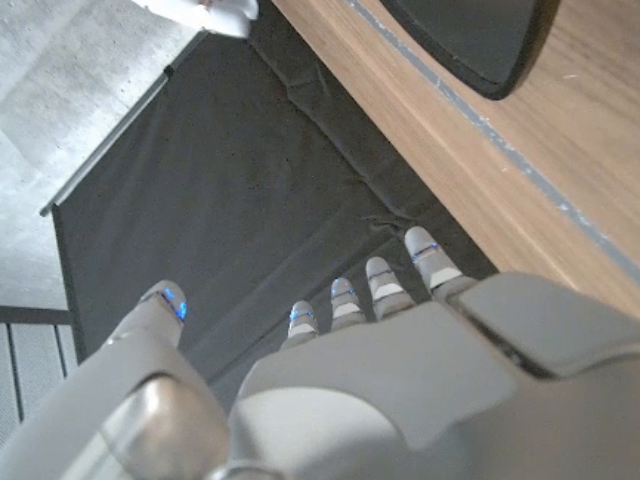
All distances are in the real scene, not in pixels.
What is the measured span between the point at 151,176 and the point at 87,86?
1.004 feet

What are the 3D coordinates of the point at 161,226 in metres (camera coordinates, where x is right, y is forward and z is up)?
(-0.391, 0.777, 0.030)

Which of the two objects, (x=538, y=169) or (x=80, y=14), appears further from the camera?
(x=80, y=14)

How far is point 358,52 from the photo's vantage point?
19.34 inches

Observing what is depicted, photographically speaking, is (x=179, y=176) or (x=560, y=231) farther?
(x=179, y=176)

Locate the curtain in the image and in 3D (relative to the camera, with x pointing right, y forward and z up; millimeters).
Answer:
(226, 194), at (-215, 736, 96)

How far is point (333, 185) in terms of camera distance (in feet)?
2.141

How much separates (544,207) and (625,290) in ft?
0.268

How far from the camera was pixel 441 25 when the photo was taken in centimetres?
27.4

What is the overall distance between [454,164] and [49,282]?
150.5 cm

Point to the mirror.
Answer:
(476, 25)

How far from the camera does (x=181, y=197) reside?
78.1cm

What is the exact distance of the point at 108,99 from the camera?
2.998 ft

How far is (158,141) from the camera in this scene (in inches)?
33.99

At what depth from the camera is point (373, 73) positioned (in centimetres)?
48.8

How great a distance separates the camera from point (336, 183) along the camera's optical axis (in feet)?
2.133

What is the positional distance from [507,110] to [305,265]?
0.418 m

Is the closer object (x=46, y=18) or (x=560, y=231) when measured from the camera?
(x=560, y=231)

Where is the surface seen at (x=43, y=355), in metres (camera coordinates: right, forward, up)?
(-1.127, 1.238, -0.432)
